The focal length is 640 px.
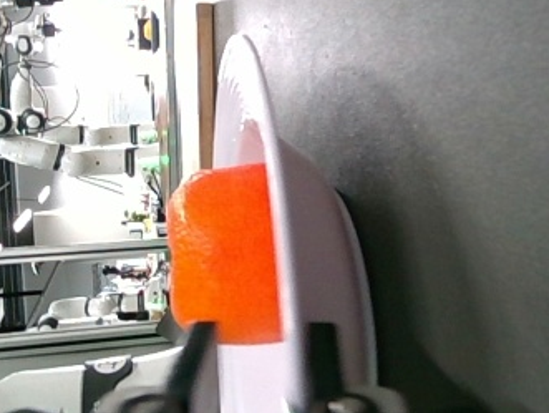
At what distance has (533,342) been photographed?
4.72 inches

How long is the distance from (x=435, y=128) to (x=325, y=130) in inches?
3.66

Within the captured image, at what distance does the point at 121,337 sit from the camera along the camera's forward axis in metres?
1.39

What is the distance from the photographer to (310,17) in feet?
0.84

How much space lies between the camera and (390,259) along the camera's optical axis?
7.38 inches

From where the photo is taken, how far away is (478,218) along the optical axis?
136 millimetres

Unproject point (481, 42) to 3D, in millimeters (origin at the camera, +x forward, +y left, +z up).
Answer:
(129, -43, 34)

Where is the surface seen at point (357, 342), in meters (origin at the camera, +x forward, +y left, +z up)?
(0.167, -0.021, -0.034)

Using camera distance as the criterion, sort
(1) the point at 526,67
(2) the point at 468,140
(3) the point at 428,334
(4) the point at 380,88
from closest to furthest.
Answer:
(1) the point at 526,67
(2) the point at 468,140
(3) the point at 428,334
(4) the point at 380,88

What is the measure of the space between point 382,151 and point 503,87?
0.07 meters

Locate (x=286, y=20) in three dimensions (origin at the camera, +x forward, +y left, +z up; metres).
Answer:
(0.299, -0.006, 0.089)

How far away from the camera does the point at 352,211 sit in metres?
0.22

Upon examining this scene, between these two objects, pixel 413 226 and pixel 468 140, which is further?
pixel 413 226

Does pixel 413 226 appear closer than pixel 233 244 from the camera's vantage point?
Yes

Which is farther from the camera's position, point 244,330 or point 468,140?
point 244,330

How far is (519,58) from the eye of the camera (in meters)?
0.12

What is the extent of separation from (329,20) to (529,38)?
126mm

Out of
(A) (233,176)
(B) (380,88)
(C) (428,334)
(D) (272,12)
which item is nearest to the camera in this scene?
(C) (428,334)

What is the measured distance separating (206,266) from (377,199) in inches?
2.19

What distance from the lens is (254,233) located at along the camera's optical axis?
198mm

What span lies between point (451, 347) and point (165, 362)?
0.67 metres

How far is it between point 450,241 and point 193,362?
64 millimetres

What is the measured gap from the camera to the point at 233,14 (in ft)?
1.51
